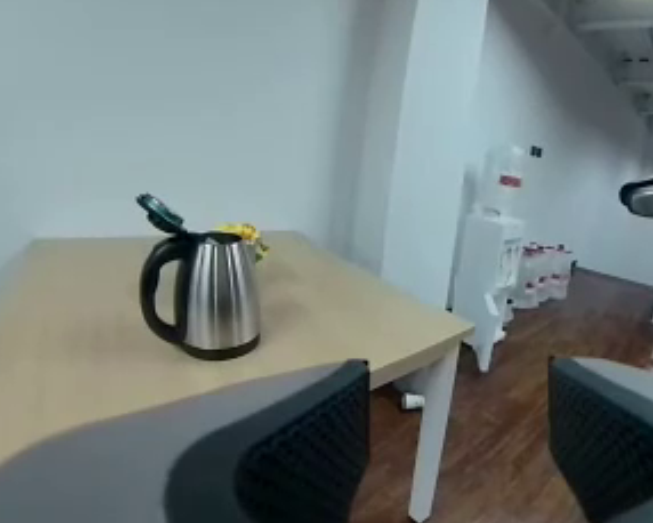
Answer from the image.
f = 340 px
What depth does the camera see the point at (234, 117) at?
~1.335 m.
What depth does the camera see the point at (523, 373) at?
~1.729 m.
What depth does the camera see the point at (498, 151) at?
~1.762 m.
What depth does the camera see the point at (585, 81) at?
~2.487 m.
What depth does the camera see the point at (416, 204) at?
~1.583 m.
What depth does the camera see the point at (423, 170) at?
~1.540 m.
